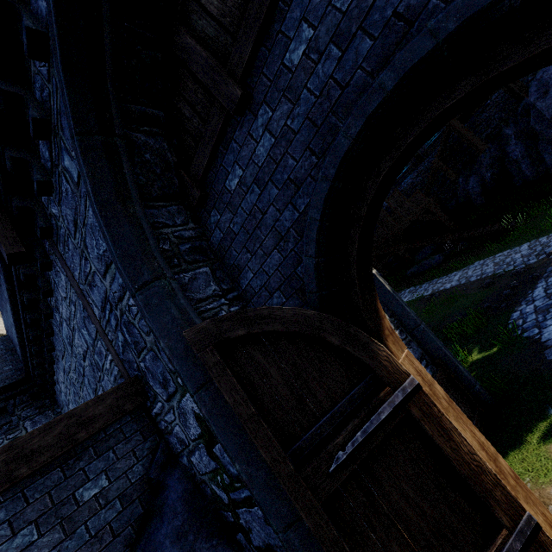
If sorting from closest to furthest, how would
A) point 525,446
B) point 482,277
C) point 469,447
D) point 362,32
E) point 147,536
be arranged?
point 362,32
point 469,447
point 147,536
point 525,446
point 482,277

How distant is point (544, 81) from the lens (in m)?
14.3

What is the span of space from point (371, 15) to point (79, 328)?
6578 millimetres

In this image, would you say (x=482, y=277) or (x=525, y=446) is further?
(x=482, y=277)

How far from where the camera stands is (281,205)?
2885 mm

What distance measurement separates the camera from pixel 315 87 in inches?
92.1

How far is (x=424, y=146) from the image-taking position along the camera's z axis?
861 inches

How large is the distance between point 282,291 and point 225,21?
2.74 metres

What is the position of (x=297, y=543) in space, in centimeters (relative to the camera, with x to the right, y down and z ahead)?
(17, 218, 225)

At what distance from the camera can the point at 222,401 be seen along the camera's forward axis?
2557 mm

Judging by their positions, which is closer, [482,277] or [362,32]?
[362,32]

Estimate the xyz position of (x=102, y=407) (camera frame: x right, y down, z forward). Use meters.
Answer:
(-2.38, 1.80, 3.78)

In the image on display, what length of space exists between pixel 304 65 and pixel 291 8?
0.45 m

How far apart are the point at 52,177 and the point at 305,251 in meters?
4.32

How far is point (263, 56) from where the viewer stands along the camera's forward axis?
2562mm

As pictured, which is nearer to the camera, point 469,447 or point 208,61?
point 469,447

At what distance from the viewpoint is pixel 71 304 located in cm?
551

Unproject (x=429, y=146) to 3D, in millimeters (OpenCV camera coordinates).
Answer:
(11960, -10141, 21562)

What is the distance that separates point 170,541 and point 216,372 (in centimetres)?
290

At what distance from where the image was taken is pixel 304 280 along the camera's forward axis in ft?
9.71

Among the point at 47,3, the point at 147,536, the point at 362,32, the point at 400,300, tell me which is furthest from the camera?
the point at 400,300

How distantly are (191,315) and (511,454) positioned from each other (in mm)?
4653

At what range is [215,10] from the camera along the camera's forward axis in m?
2.70
